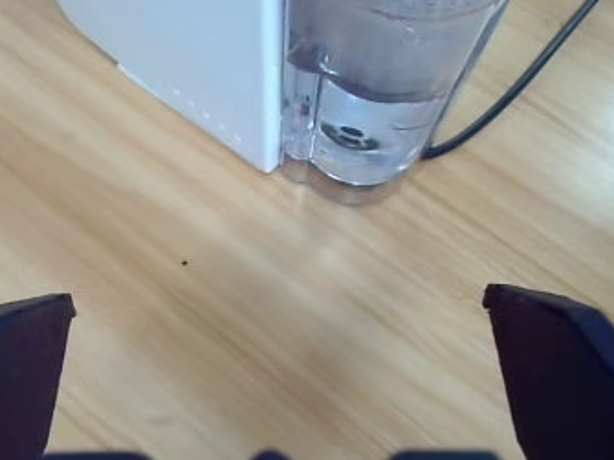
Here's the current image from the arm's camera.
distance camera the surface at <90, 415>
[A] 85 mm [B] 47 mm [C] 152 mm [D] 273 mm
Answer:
[D] 273 mm
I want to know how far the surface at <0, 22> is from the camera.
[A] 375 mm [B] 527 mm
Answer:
[A] 375 mm
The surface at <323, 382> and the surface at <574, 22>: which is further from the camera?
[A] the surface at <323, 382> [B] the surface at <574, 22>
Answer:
[B] the surface at <574, 22>
